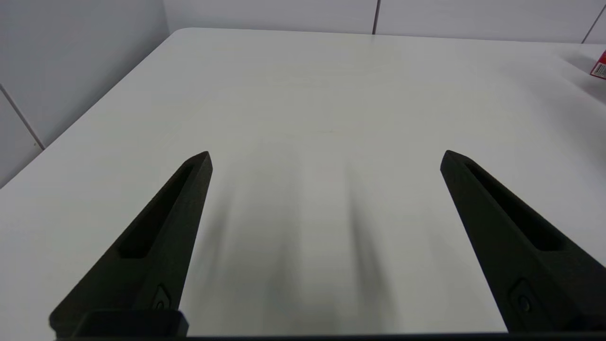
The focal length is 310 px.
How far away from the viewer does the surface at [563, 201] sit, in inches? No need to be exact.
10 inches.

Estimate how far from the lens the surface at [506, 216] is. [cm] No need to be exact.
8 centimeters.

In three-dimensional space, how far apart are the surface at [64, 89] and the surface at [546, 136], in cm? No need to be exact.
54 centimeters.

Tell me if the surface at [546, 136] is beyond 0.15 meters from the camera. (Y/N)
Y.

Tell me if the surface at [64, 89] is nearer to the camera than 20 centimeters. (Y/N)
N.

